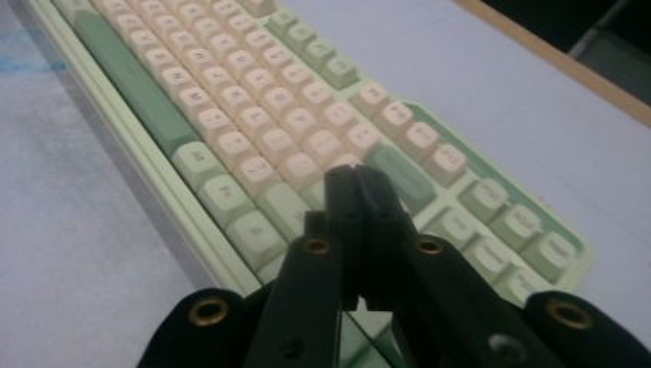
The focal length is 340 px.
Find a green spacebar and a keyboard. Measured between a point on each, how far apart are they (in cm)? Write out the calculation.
Green spacebar: at (163, 121), depth ~ 16.3 cm
Keyboard: at (238, 106), depth ~ 17.7 cm
Offset across the image ~ 3.5 cm
Depth offset = 17.7 - 16.3 = 1.4 cm
Straight-line distance = sqrt(offset across the image**2 + depth offset**2) = sqrt(3.5**2 + 1.4**2) = 3.8 cm
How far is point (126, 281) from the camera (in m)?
0.144
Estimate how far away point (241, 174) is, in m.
0.154
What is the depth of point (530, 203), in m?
0.179
